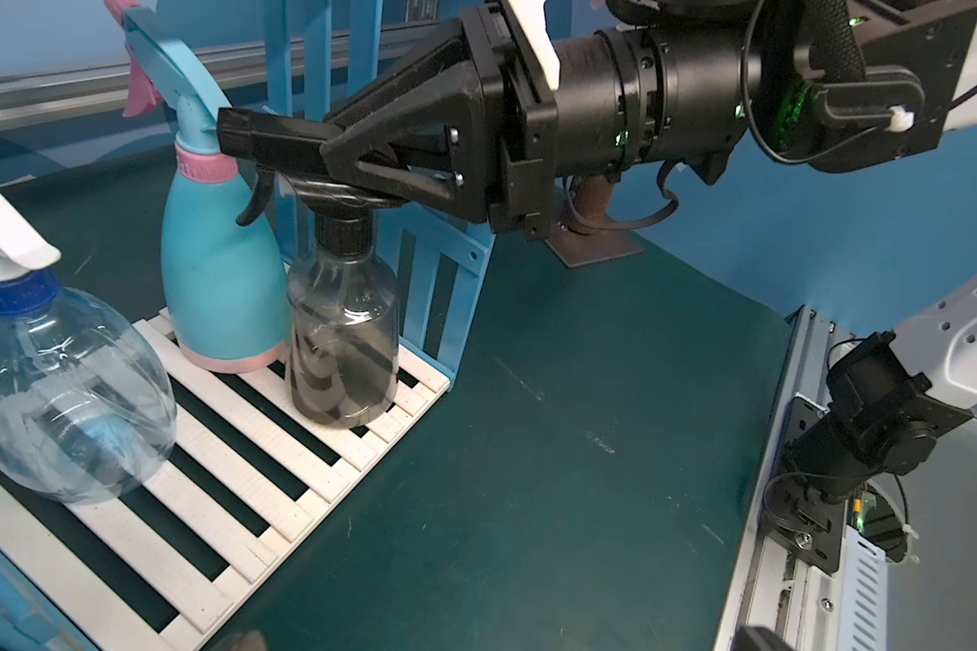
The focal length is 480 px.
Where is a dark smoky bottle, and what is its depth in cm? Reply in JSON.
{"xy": [341, 345], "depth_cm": 30.0}
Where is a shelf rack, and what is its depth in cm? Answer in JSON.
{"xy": [239, 472], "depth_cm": 31.5}
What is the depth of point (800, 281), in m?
0.646
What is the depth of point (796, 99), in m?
0.207
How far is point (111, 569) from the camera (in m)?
0.267
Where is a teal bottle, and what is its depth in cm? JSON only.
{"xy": [219, 269], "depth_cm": 29.9}
